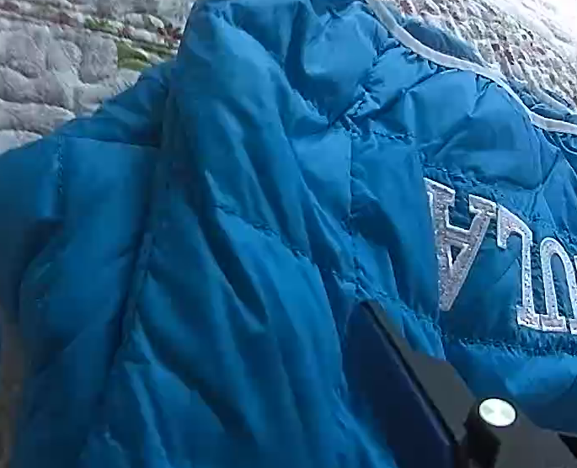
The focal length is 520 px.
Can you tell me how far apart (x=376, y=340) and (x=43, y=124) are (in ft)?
0.511

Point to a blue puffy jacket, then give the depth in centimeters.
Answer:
(256, 298), 12.8 centimeters

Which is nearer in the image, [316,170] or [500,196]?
[316,170]

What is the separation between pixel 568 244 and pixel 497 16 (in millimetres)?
217

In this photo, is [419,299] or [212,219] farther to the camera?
[419,299]

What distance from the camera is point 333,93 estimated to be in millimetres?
182

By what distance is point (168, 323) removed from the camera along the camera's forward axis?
0.124 m

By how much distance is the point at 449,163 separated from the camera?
210 millimetres

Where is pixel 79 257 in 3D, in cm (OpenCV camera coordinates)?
(-5.6, 0.7, 13.2)

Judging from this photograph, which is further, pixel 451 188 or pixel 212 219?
pixel 451 188

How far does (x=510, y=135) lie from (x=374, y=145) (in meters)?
0.089

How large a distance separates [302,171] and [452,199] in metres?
0.079

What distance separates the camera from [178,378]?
12.1cm

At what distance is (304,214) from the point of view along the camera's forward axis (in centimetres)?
15.2

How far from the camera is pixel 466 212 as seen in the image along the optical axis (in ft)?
0.678

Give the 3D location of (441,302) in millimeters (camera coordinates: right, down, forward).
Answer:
(60, 27, 194)

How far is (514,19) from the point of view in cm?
39.2

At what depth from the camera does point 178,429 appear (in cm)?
11.8
